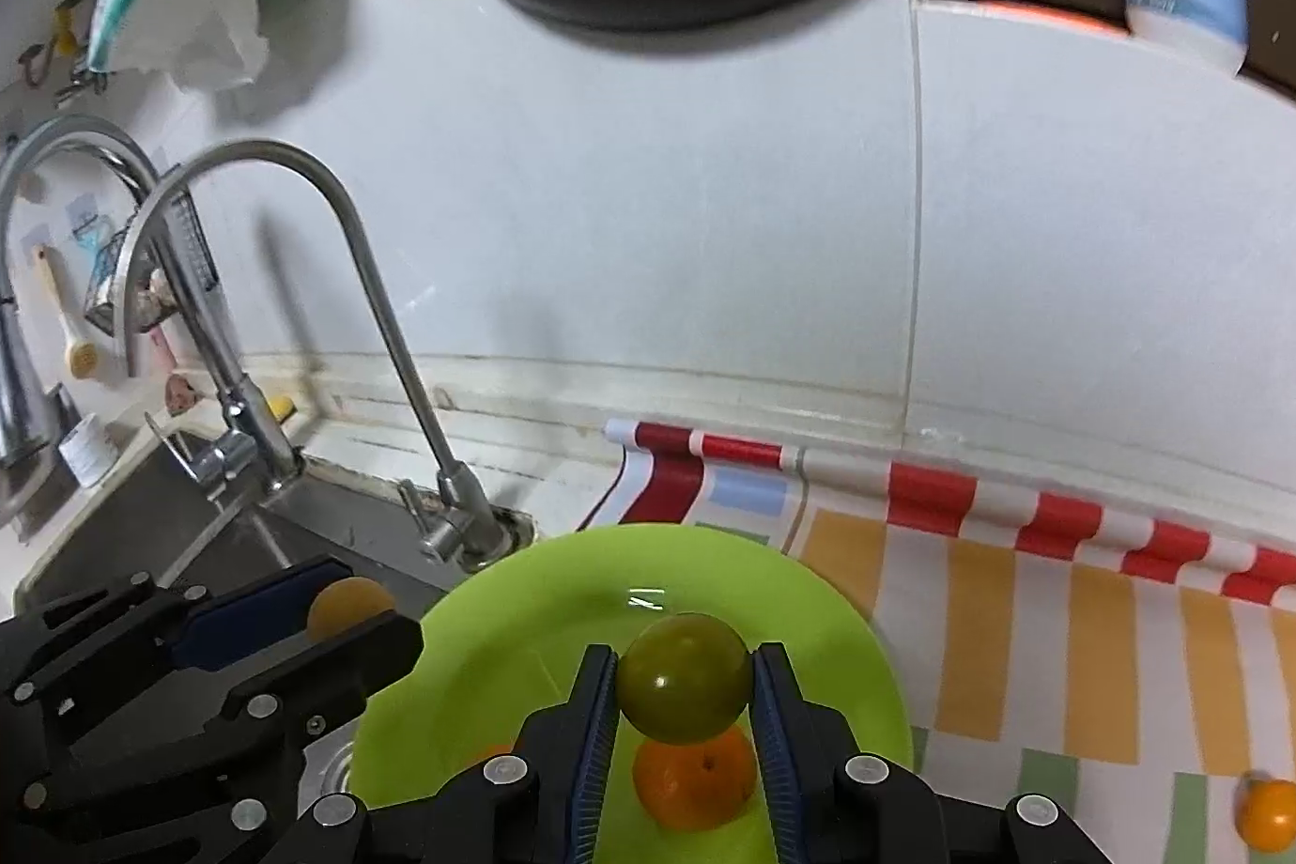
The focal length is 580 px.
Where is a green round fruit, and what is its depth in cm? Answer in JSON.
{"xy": [683, 678], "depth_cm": 10.8}
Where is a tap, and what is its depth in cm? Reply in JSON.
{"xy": [469, 530], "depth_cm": 30.5}
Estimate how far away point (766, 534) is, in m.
0.293
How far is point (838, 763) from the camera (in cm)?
8.2
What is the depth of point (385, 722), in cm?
21.0
